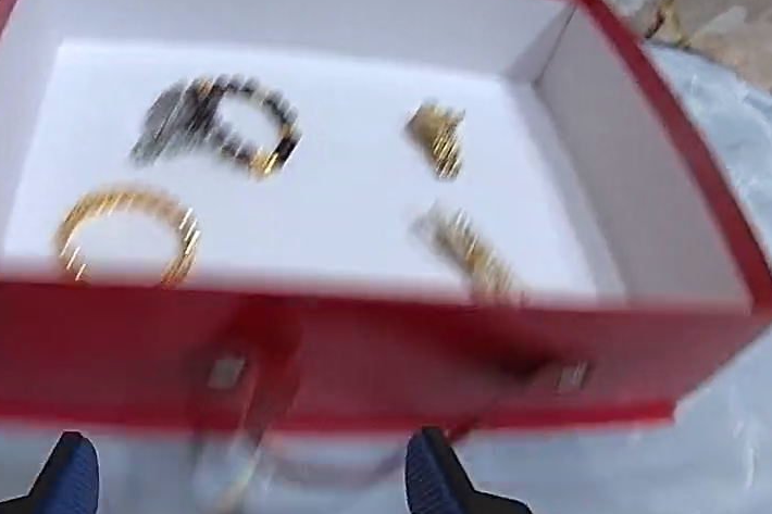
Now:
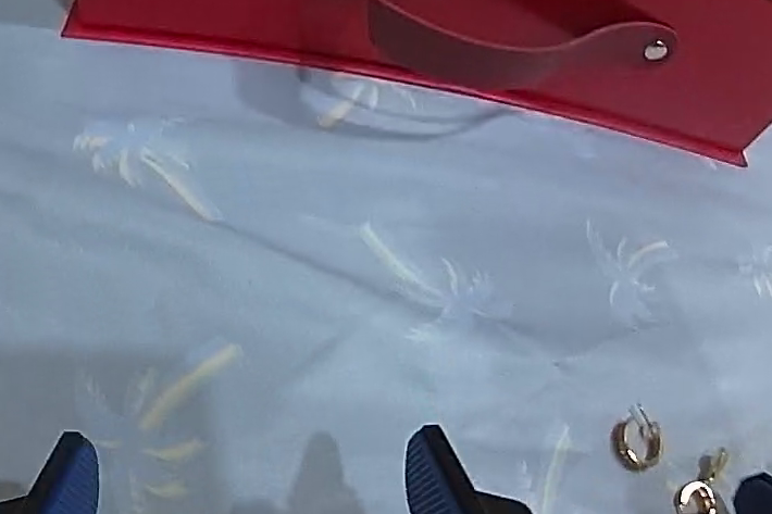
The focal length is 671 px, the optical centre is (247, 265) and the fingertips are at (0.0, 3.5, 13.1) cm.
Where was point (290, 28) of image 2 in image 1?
[180, 406]
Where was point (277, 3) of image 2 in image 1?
[162, 384]
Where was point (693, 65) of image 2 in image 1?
[614, 369]
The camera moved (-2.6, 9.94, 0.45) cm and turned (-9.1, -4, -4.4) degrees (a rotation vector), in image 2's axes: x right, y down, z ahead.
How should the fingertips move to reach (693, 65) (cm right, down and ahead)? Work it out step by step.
In image 1: (614, 369)
Lens distortion: too large to triangulate
Depth by eye: about 22.5 cm
Right of the camera: about 18.5 cm
Down from the camera: about -8.3 cm
From the fingertips = (right, down, depth) - fingertips = (18.5, -8.3, 22.5) - (0.0, 3.5, 13.1) = (18.5, -11.8, 9.4) cm
Would closing now pinch that exact spot? no
